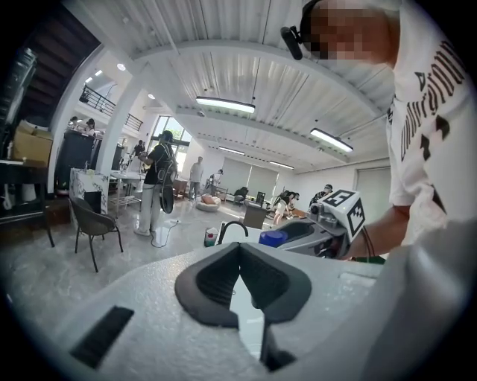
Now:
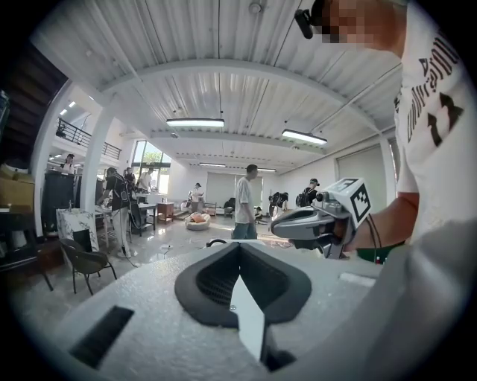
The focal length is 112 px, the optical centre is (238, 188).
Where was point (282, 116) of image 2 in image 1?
[314, 114]
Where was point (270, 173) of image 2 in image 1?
[287, 169]
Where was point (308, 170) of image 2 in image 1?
[326, 175]
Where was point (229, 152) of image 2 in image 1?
[251, 140]
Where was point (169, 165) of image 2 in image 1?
[188, 144]
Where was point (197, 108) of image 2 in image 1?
[230, 90]
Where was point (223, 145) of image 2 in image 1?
[246, 132]
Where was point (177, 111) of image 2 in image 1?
[208, 89]
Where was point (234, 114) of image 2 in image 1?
[266, 103]
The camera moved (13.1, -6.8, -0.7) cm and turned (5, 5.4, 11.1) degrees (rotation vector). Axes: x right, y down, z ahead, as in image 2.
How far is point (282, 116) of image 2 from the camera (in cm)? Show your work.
Match in image 1: (314, 114)
Lens distortion: too large to triangulate
Depth by eye ~ 212.3 cm
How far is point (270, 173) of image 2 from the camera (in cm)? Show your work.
Match in image 1: (287, 169)
Lens distortion: small
Corrected for the turn = (287, 169) rotated by (-5, -5.4, -11.1) degrees = (271, 172)
Shift in x = 271 - 270 = 1 px, too small to triangulate
Depth by eye ~ 531.9 cm
